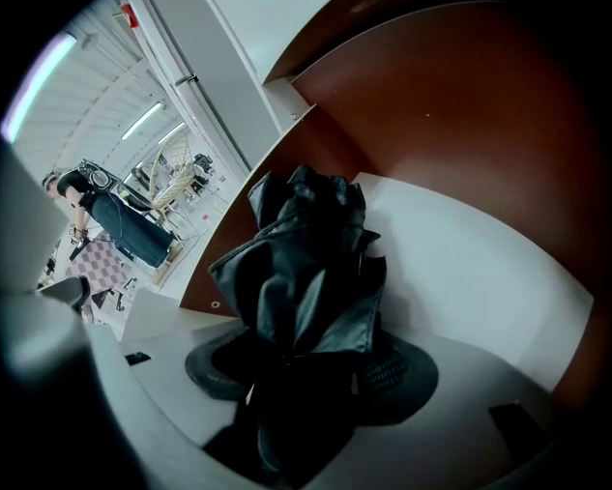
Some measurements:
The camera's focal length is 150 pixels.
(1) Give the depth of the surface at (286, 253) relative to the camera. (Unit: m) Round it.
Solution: It's about 0.08 m away.
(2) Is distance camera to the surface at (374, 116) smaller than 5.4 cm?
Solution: No
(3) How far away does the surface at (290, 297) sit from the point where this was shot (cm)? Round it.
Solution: Approximately 8 cm.
